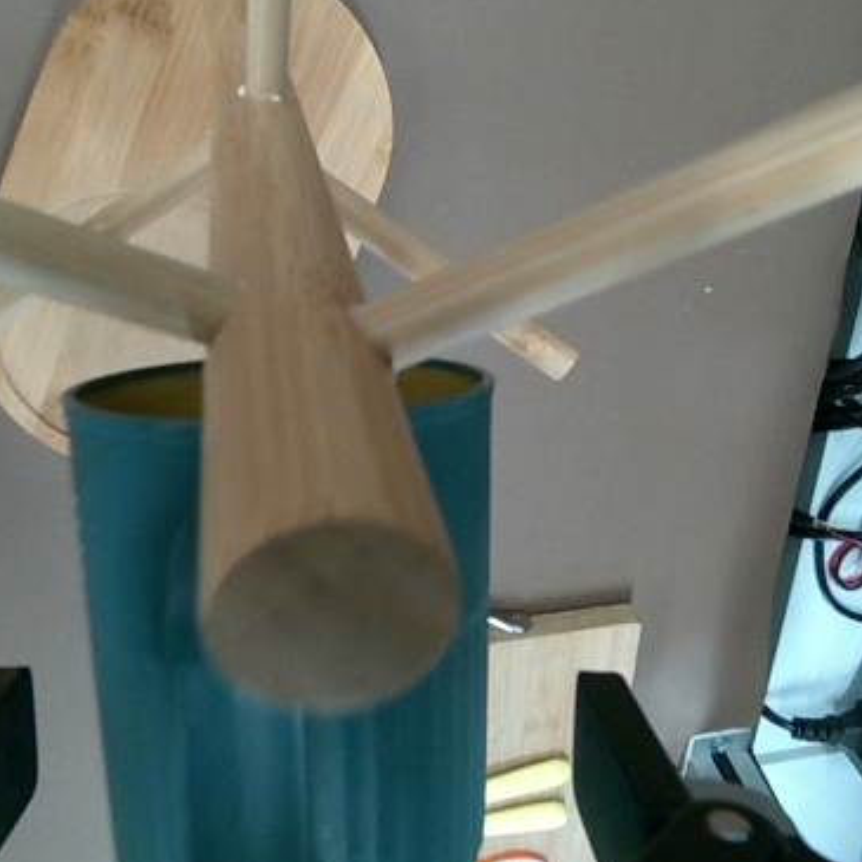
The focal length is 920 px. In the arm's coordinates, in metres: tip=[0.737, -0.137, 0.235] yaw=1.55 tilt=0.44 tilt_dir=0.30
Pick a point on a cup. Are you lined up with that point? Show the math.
Cup: pixel (284, 749)
Spot straight below the gripper: (244, 250)
Error right in the image: about -0.005 m, after correcting for the viewing angle (in raw pixels, the point is right of the landing spot)
Error up in the image: about 0.037 m, after correcting for the viewing angle (in raw pixels, the point is below the landing spot)
Image right, in the arm's axes = (cos(yaw), sin(yaw)) = (cos(1.55), sin(1.55)) = (0.021, 1.000)
Image up, in the arm's axes = (-sin(yaw), cos(yaw)) = (-1.000, 0.021)
Move = error right * image right + error up * image up = -0.005 * (0.021, 1.000) + 0.037 * (-1.000, 0.021) = (-0.037, -0.004) m
Target = tip + move = (0.737, -0.137) + (-0.037, -0.004) = (0.700, -0.141) m
Distance to move = sqrt((-0.037)^2 + (-0.004)^2) = 0.037 m
Lined up (within 0.02 m)? 0.037 >= 0.02, so no
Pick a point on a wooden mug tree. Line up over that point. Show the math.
Wooden mug tree: pixel (308, 511)
Spot straight below the gripper: (244, 250)
Error right in the image: about -0.001 m
Error up in the image: about 0.086 m, after correcting for the viewing angle (in raw pixels, the point is below the landing spot)
Image right, in the arm's axes = (cos(yaw), sin(yaw)) = (cos(1.55), sin(1.55)) = (0.021, 1.000)
Image up, in the arm's axes = (-sin(yaw), cos(yaw)) = (-1.000, 0.021)
Move = error right * image right + error up * image up = -0.001 * (0.021, 1.000) + 0.086 * (-1.000, 0.021) = (-0.086, 0.001) m
Target = tip + move = (0.737, -0.137) + (-0.086, 0.001) = (0.651, -0.136) m
Distance to move = sqrt((-0.086)^2 + 0.001^2) = 0.086 m
Lined up to begin with (within 0.02 m)? 0.086 >= 0.02, so no
